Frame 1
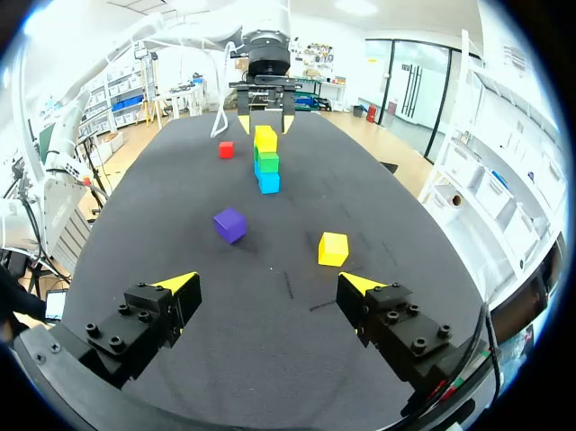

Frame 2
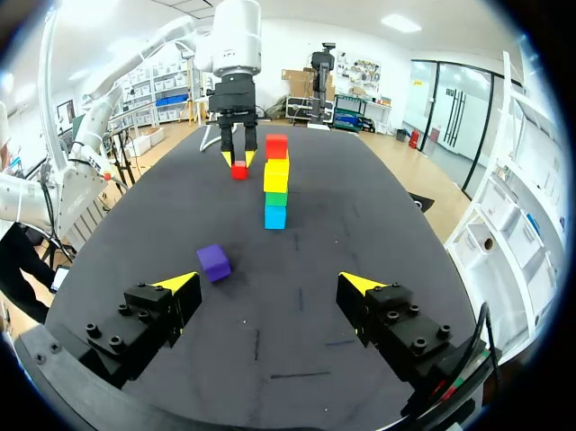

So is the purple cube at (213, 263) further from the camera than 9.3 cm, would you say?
Yes

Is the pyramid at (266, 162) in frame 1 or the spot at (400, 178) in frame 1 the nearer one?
The pyramid at (266, 162) in frame 1

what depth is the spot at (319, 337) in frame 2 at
16 cm

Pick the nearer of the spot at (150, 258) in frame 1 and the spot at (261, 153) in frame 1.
The spot at (150, 258) in frame 1

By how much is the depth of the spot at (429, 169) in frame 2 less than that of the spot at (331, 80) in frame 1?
116 cm

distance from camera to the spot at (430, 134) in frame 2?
282 cm

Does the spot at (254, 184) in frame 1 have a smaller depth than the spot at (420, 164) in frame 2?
Yes

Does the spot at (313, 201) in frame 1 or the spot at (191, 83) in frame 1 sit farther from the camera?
The spot at (191, 83) in frame 1

